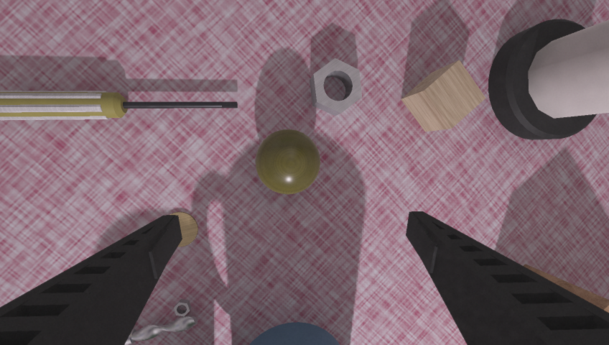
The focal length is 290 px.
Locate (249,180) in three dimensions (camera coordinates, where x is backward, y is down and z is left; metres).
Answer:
(-0.210, 0.006, 0.040)

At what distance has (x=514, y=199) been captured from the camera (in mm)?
243

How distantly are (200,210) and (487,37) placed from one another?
0.844 ft

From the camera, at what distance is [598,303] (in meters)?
0.191

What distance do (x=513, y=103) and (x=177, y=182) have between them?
0.252 meters

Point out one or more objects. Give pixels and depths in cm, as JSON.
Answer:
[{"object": "ball", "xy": [287, 162], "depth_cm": 17.1}, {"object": "nut", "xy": [345, 77], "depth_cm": 20.4}, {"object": "block", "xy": [444, 98], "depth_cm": 19.3}, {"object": "screwdriver", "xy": [81, 105], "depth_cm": 17.6}, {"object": "coin", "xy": [187, 228], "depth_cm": 20.5}]

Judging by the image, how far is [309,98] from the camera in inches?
8.36

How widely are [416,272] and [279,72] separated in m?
0.189

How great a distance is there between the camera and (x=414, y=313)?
237 millimetres

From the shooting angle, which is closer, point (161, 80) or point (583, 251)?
point (161, 80)

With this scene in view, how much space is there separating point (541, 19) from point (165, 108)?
300 mm

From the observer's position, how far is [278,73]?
8.18 inches

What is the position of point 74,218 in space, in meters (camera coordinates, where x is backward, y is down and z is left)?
(-0.195, 0.031, 0.155)

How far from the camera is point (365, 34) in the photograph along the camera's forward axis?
0.215 metres

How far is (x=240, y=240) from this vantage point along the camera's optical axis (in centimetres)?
21.3

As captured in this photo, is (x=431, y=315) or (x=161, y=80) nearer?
(x=161, y=80)

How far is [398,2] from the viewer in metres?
0.217
